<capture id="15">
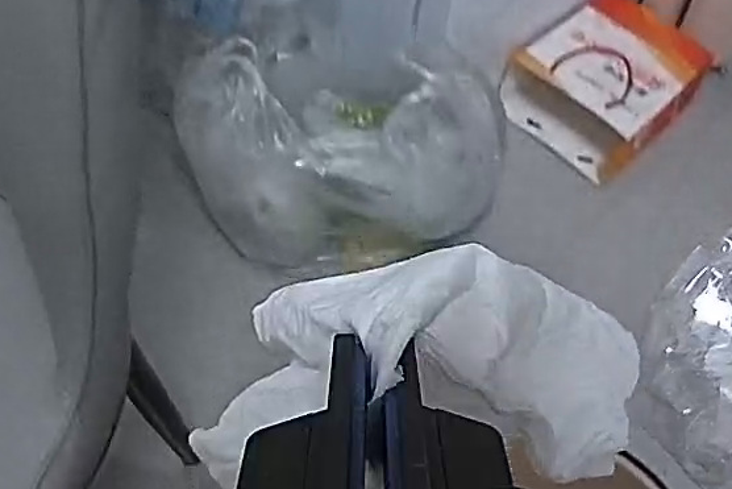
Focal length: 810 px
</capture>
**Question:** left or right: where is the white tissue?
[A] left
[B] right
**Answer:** [B]

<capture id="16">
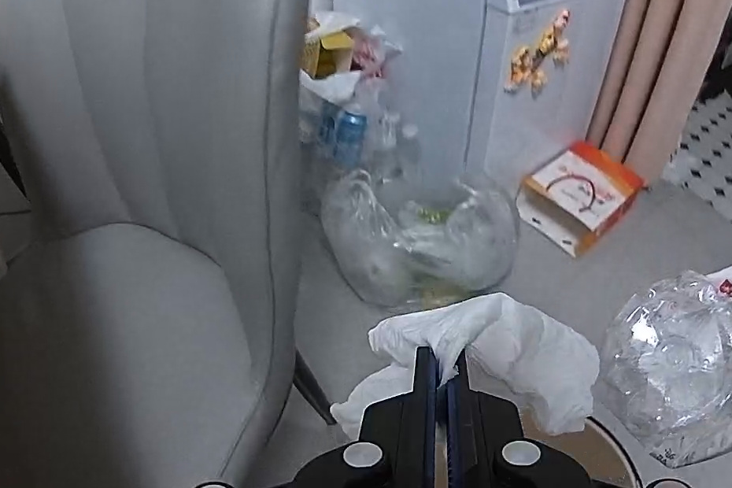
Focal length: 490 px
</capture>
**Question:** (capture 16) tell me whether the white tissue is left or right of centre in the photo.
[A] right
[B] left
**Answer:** [A]

